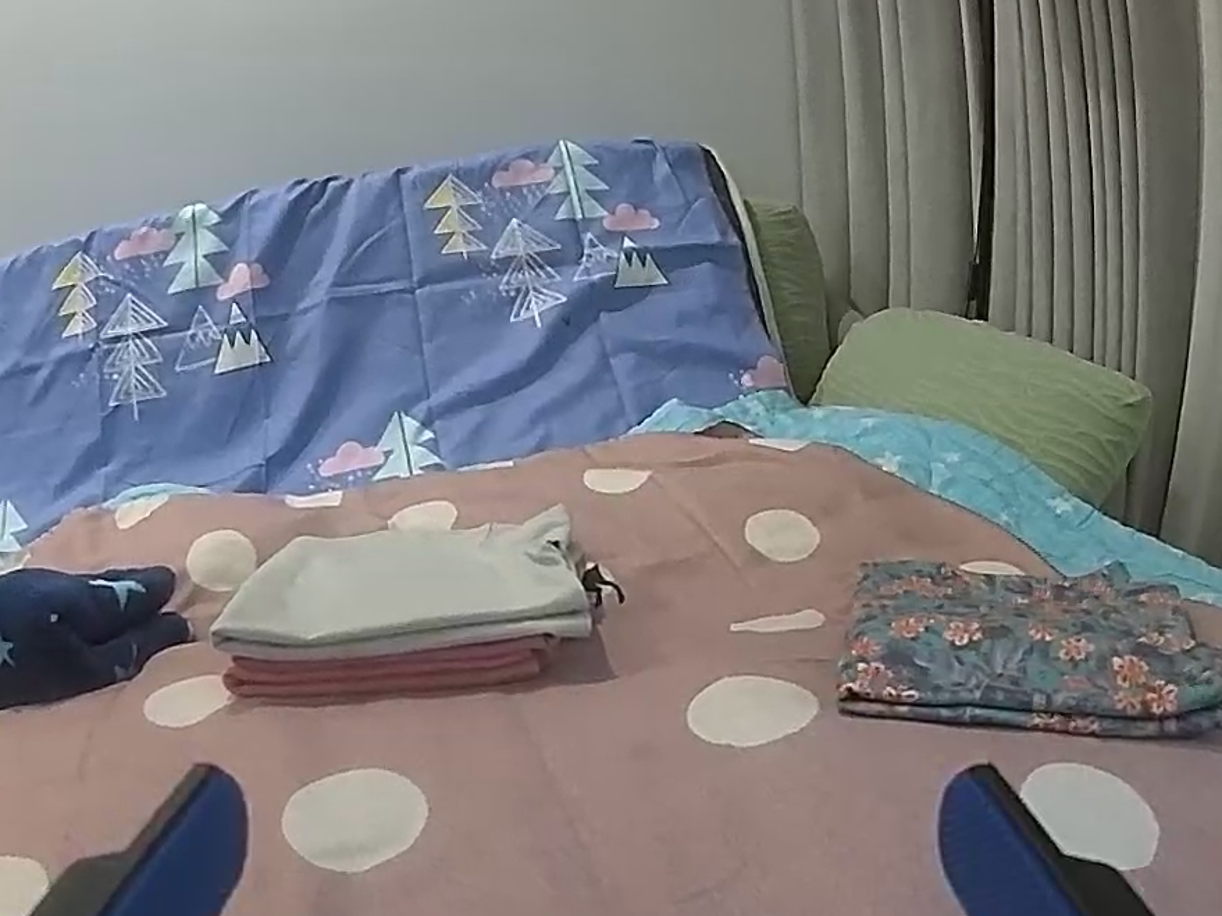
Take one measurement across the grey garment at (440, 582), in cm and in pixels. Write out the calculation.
True span ≈ 22.8 cm
Edge pixels: (228, 603), (579, 569)
Apparent span = √((579 − 228)² + (603 − 569)²) = 353 px
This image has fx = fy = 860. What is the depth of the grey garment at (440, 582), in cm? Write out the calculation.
Distance from the camera = focal length × true span / apparent span = 860 × 22.8 / 353 = 55.5 cm
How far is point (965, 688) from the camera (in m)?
0.40
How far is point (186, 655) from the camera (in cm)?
59.5
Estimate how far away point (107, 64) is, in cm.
112.5
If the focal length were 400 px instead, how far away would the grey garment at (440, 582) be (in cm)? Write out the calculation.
Distance from the camera = focal length × true span / apparent span = 400 × 22.8 / 353 = 25.8 cm
